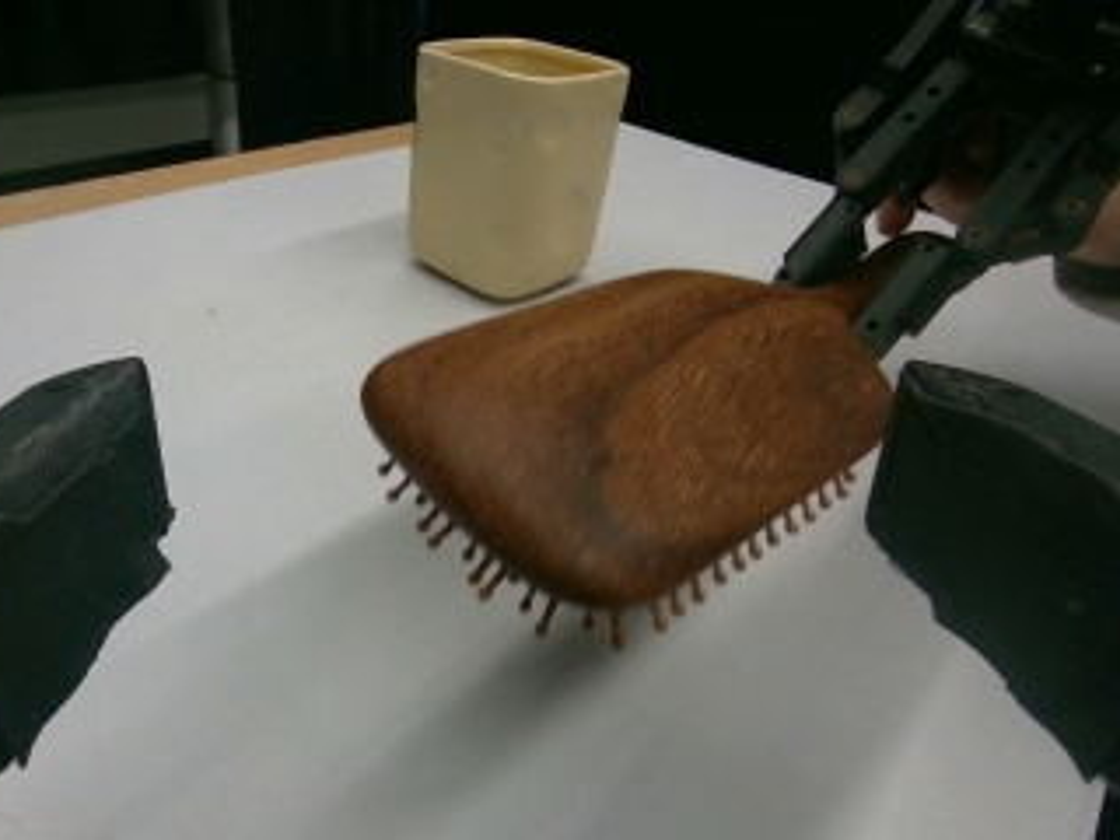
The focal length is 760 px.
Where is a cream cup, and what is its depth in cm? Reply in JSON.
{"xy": [519, 166], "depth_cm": 34.1}
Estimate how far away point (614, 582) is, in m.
0.13
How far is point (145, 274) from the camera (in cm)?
37.7
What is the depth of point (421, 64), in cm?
35.0
